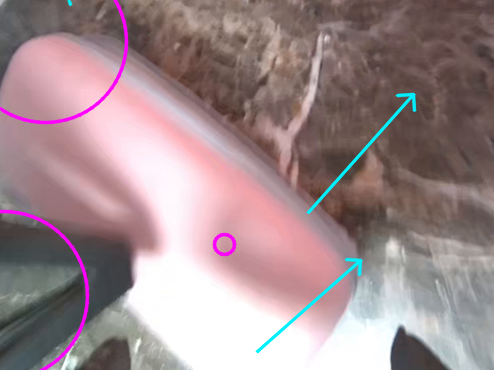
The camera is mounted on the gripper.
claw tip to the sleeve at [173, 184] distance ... 2.5in
